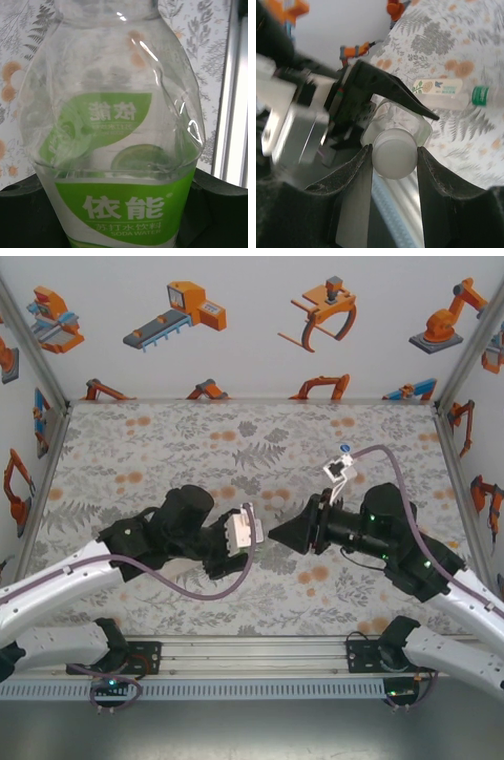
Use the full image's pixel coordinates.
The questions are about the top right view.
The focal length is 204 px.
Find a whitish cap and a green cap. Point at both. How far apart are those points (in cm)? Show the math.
Whitish cap: at (395, 155), depth ~ 13.5 cm
Green cap: at (480, 95), depth ~ 38.4 cm
Offset in the image plane ~ 17.5 cm
Depth offset = 38.4 - 13.5 = 24.9 cm
Total distance = sqrt(offset in the image plane**2 + depth offset**2) = sqrt(17.5**2 + 24.9**2) = 30.4 cm
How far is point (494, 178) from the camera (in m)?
0.365
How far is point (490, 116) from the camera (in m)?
0.403
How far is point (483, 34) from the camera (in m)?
0.472
